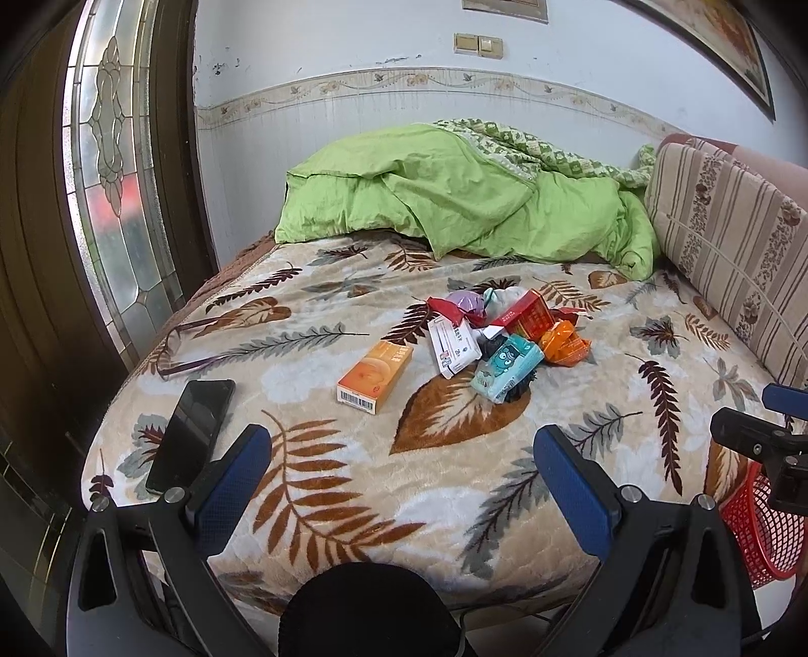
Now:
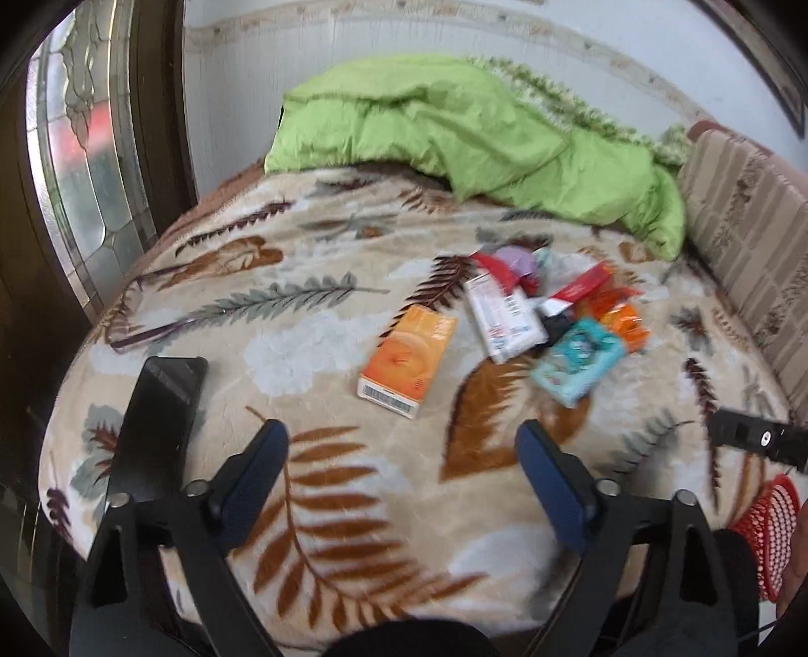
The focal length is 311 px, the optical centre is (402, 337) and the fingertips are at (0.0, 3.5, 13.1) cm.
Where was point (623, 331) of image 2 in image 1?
[561, 344]
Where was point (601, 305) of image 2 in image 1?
[539, 325]
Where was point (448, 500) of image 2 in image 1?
[396, 467]
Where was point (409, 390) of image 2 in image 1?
[369, 392]
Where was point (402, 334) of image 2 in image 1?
[370, 359]
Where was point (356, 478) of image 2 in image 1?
[331, 450]
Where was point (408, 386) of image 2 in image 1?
[368, 390]
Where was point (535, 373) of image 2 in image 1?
[473, 381]
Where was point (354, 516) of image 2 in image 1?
[328, 475]
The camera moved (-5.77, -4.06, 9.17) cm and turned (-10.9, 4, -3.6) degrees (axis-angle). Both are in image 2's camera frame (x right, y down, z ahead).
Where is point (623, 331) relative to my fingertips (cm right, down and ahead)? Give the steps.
Match in image 1: (561, 344)
Lens distortion: too large to triangulate
Depth ≈ 25.1 cm
Right of the camera ≈ 21.8 cm
Down from the camera ≈ -0.5 cm
From the fingertips = (right, down, depth) - fingertips = (21.8, -0.5, 25.1) - (0.0, 3.5, 13.1) = (21.8, -4.0, 12.0) cm
Is that point where the fingertips would close? no
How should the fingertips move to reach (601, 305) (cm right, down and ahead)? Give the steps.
Match in image 1: (539, 325)
Lens distortion: too large to triangulate
Depth ≈ 26.5 cm
Right of the camera ≈ 20.0 cm
Down from the camera ≈ -3.2 cm
From the fingertips = (right, down, depth) - fingertips = (20.0, -3.2, 26.5) - (0.0, 3.5, 13.1) = (20.0, -6.7, 13.4) cm
Is that point where the fingertips would close? no
